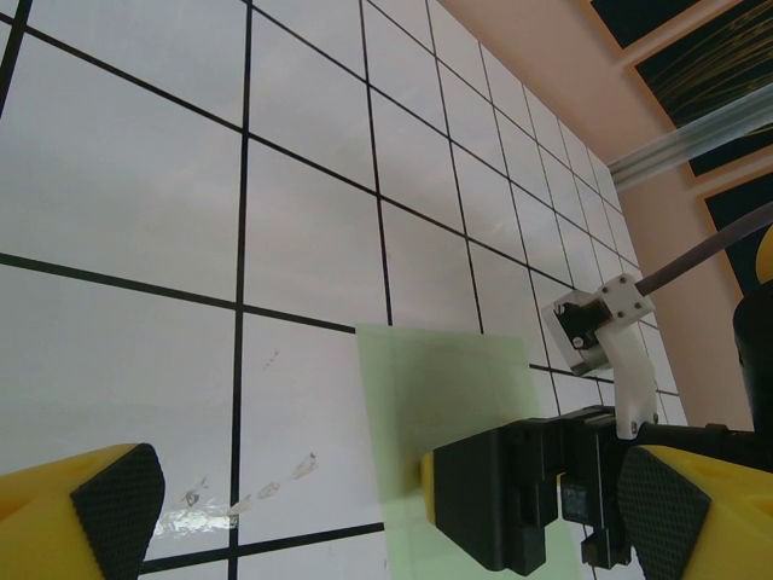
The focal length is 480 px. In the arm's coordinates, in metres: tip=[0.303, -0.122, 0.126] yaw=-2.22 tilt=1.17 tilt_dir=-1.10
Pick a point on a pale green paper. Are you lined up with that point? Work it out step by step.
Pale green paper: pixel (439, 387)
Spot straight below the gripper: (150, 506)
Error right in the image ≈ 0.161 m
Error up in the image ≈ 0.081 m
Image right, in the arm's axes = (cos(yaw), sin(yaw)) = (cos(-2.22), sin(-2.22)) = (-0.605, -0.797)
Image up, in the arm's axes = (-sin(yaw), cos(yaw)) = (0.797, -0.605)
Move = error right × image right + error up × image up = 0.161 × (-0.605, -0.797) + 0.081 × (0.797, -0.605) = (-0.033, -0.177) m
Target = tip + move = (0.303, -0.122) + (-0.033, -0.177) = (0.270, -0.299) m
Length of the move = √((-0.033)² + (-0.177)²) = 0.180 m
Lined up (within 0.02 m)? 0.180 ≥ 0.02, so no
